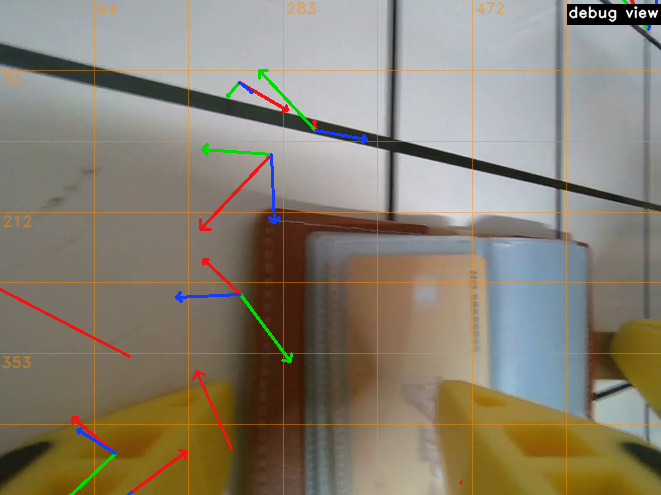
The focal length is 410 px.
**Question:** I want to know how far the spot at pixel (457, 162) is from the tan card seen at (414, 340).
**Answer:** About 0.066 m

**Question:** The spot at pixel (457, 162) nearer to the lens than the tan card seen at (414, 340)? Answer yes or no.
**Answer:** No

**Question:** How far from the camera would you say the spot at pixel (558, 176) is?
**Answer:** About 0.178 m

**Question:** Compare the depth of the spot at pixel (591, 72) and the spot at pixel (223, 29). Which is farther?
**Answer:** The spot at pixel (591, 72)

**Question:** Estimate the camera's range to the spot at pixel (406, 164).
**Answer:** About 0.126 m

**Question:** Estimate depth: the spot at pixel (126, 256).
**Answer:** About 0.082 m

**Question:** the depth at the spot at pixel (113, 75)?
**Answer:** About 0.081 m

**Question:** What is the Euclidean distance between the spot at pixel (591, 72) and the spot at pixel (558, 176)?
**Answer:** About 0.063 m

